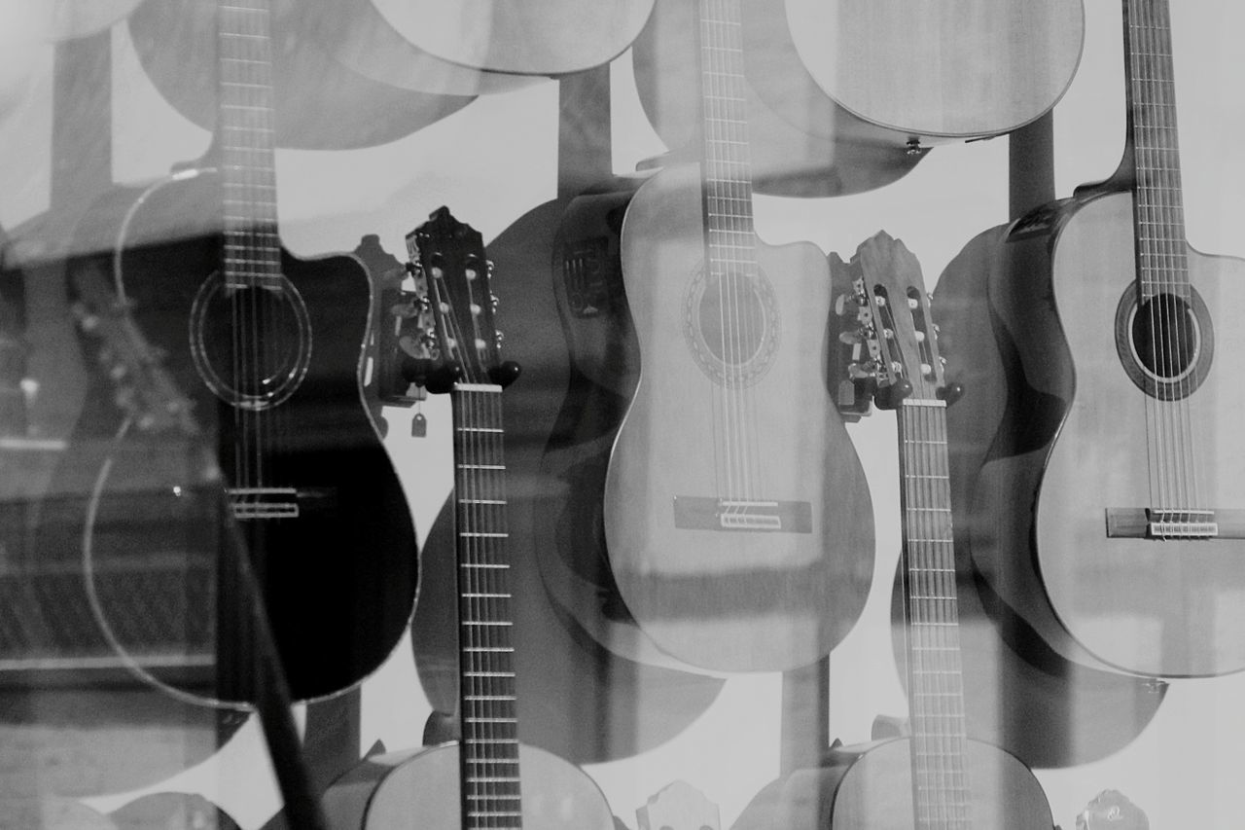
- Estimate depth: the guitar neck located at (932, 618). (Unit: m) Digits only.
= 2.20
- Taking the spot at pixel (259, 385) as the closer one, how much farther is the spot at pixel (997, 115)? (Unit: m) Digits only.
= 0.35
- Depth of the guitar headstock located at (457, 306) from the viewer? (Unit: m) Digits only.
= 2.02
